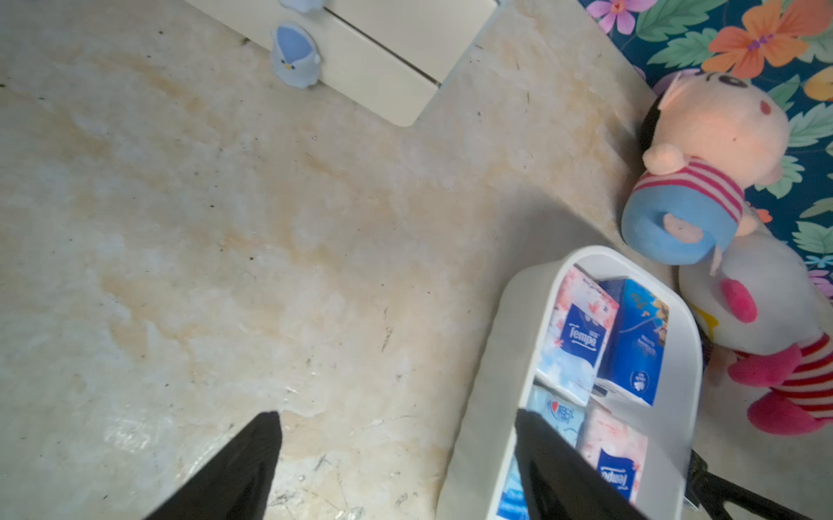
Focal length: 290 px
The lateral correction needed for the white storage box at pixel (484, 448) is to the right.
Measured sideways from the fingers, the position of the blue pack at pixel (631, 363) is 15.8 centimetres right.
The scene depth at the white storage box is 18.1 centimetres.
In the gripper's forward direction, the gap from the tips to the blue pack at pixel (631, 363) measures 8.8 centimetres.
